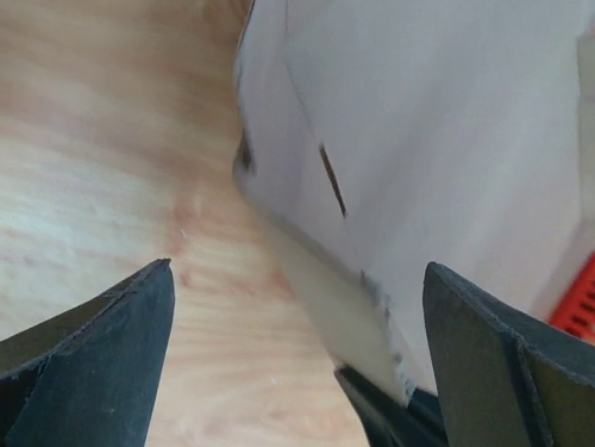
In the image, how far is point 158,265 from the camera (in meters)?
0.14

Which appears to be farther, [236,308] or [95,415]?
[236,308]

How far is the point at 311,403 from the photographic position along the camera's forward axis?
383 mm

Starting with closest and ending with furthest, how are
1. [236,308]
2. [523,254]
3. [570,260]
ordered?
[236,308], [523,254], [570,260]

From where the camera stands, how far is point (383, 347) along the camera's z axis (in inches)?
8.94

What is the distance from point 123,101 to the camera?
211 millimetres

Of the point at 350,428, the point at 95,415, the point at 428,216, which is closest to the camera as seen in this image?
the point at 95,415

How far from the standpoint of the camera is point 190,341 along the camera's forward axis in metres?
0.29

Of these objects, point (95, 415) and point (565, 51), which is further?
point (565, 51)

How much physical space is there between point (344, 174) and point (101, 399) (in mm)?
222

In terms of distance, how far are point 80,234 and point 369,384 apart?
151 millimetres

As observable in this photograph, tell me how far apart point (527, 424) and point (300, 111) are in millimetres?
205

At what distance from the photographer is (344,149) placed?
29.2 centimetres

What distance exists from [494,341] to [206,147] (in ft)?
0.58

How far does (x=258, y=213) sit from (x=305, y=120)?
0.05 meters

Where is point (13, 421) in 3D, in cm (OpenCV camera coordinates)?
(-3.7, 2.6, 6.7)

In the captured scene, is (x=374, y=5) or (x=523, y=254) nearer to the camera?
(x=374, y=5)

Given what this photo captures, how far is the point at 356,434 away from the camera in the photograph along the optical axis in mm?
441

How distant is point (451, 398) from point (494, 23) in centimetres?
28.3

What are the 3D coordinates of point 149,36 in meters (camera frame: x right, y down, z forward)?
(-0.060, -0.076, 0.206)

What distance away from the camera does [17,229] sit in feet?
0.68

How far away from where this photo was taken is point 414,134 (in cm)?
32.3

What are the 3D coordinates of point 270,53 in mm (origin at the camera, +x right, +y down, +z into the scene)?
(-13, -80, 239)
